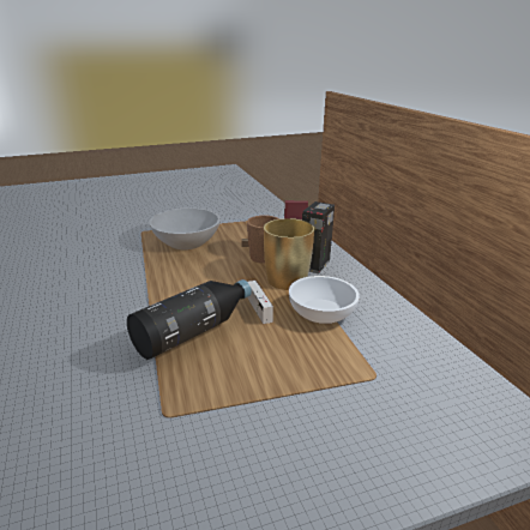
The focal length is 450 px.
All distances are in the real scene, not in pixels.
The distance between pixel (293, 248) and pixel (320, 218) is 4 inches.
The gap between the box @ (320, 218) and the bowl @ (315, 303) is 3 inches.
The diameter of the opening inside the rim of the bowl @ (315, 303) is 4 inches.
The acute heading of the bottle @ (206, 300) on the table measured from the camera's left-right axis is 44 deg.
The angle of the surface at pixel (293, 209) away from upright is 1 deg.
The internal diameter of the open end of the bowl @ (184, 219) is 6 inches.
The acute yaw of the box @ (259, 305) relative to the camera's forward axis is 20 deg.
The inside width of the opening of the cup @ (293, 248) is 3 inches.
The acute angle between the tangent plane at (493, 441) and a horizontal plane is 0 deg.
